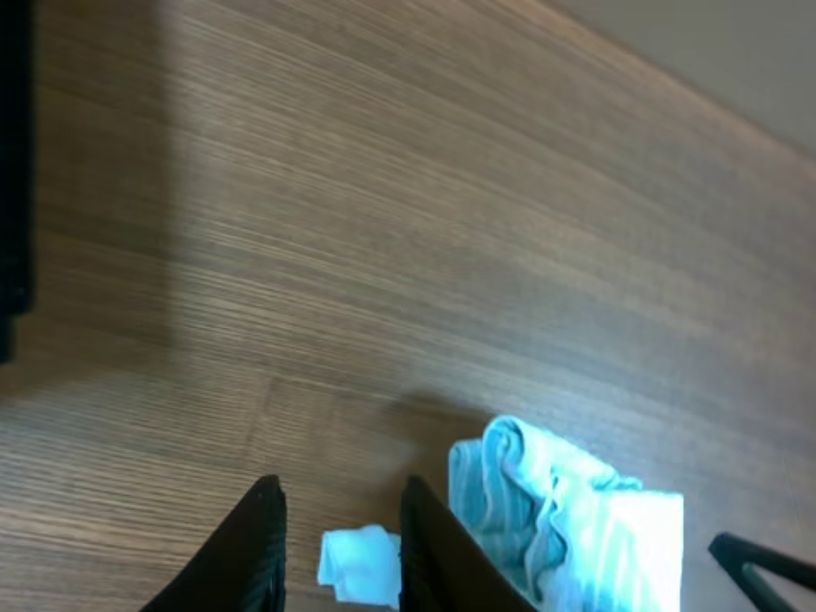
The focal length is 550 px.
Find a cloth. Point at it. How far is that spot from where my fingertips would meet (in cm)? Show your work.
Where the fingertips would meet: at (342, 502), depth ~ 9.5 cm
Cloth: at (575, 532), depth ~ 28.3 cm
Ahead = object depth - fingertip depth = 28.3 - 9.5 = 18.8 cm
Right of the fingertips ~ 11.9 cm
Down from the fingertips ~ 8.3 cm
Total distance = sqrt(ahead**2 + right**2 + down**2) = sqrt(18.8**2 + 11.9**2 + 8.3**2) = 23.7 cm
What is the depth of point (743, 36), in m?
0.397
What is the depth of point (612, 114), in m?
0.378
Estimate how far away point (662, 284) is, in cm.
38.3
